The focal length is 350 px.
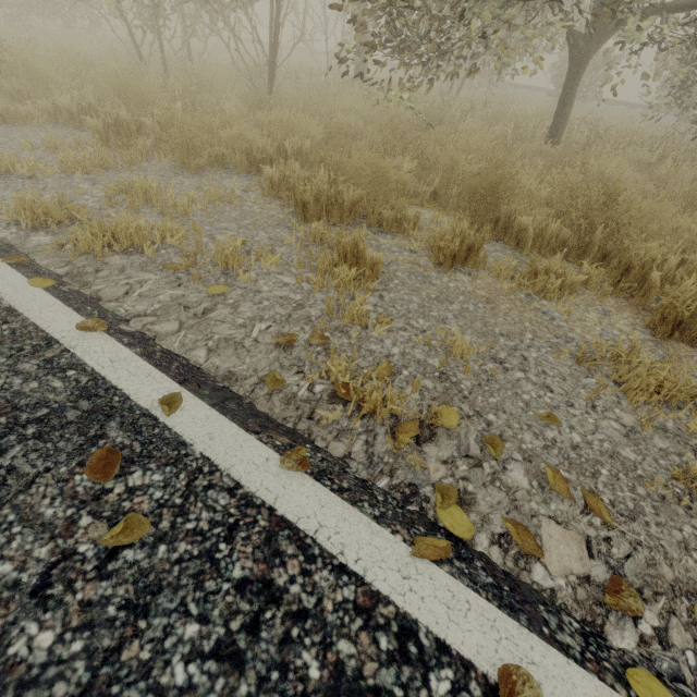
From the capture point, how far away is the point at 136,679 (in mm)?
776

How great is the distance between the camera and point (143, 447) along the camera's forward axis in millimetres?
1218

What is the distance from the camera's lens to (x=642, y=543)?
4.37 feet

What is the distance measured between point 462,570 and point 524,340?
5.28 feet

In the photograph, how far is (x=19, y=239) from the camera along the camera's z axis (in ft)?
7.87

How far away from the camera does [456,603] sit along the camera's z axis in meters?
0.99

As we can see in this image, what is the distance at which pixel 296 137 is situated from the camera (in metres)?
4.61

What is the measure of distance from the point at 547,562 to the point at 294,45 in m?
10.4

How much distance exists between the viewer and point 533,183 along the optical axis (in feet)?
11.8

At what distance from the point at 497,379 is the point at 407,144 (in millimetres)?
4108

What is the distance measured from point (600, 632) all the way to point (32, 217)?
3.95 metres

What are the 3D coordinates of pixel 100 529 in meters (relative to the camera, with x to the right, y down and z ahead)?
(-0.71, 0.52, 1.00)

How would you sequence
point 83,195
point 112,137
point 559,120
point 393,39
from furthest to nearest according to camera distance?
point 559,120 → point 393,39 → point 112,137 → point 83,195

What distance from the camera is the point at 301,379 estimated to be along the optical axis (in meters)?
1.75

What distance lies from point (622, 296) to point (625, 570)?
7.79 ft

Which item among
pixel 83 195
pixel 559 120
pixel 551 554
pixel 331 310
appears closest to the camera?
pixel 551 554

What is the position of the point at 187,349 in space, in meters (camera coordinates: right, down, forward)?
(-0.83, 0.00, 1.79)

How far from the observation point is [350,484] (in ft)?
4.20

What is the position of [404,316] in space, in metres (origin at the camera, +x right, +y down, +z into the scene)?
(0.37, -0.21, 2.32)

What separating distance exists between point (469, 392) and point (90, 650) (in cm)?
169

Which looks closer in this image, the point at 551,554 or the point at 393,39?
the point at 551,554

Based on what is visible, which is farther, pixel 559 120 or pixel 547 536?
pixel 559 120
